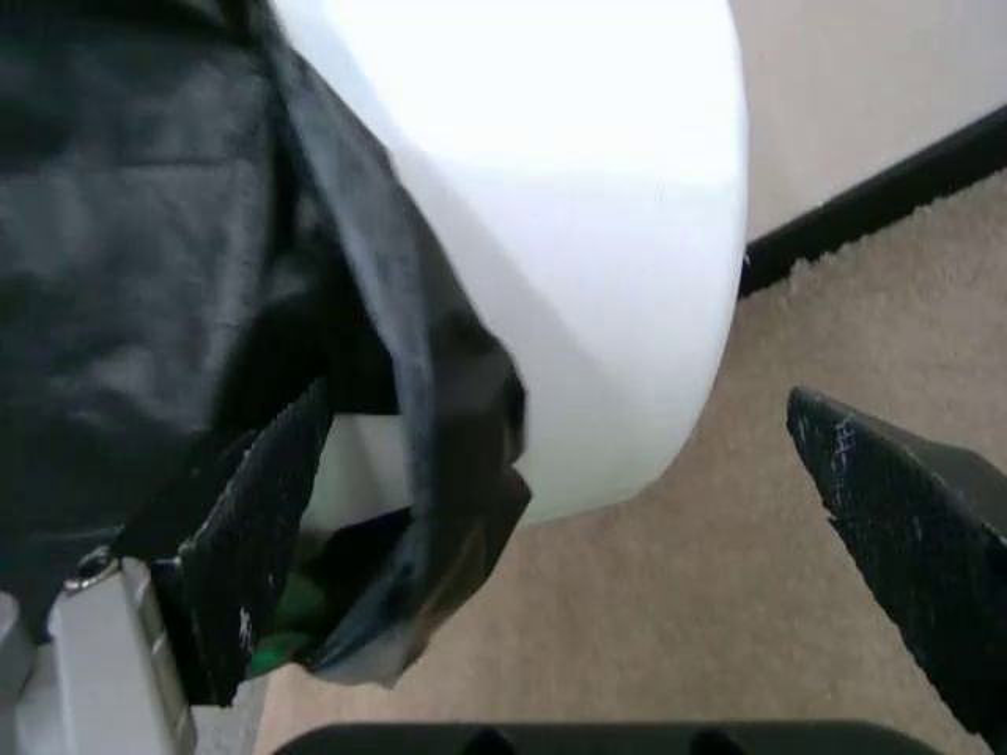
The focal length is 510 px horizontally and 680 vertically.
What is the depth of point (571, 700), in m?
0.508
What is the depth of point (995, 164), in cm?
47.7
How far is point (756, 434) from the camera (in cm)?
51.7
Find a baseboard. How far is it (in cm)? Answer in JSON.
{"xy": [970, 156], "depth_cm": 47.4}
